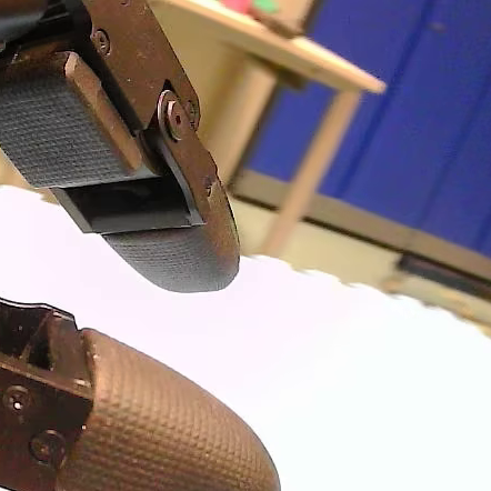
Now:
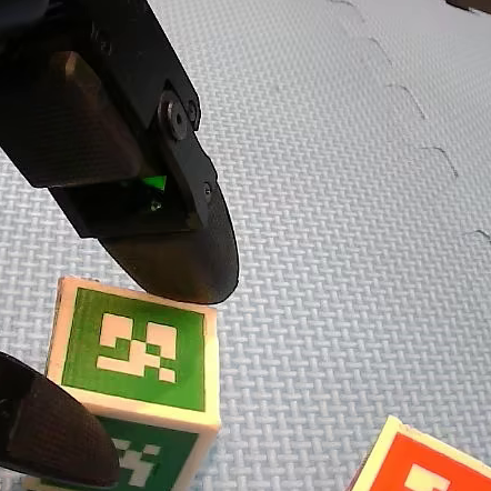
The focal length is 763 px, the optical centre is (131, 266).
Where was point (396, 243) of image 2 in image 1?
out of view
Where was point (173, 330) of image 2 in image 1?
out of view
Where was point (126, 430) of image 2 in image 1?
out of view
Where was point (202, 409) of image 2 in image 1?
out of view
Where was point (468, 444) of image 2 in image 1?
out of view
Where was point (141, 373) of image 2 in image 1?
out of view
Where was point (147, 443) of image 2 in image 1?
out of view
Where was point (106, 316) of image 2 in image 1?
out of view
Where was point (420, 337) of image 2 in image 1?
out of view
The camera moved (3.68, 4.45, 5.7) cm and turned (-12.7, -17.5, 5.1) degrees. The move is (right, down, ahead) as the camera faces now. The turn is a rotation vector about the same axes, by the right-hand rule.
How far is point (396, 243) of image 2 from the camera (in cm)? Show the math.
In image 1: out of view, so can't triangulate
Depth by eye ≈ 23.8 cm
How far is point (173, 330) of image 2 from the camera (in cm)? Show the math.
In image 1: out of view, so can't triangulate
Depth by eye ≈ 14.7 cm
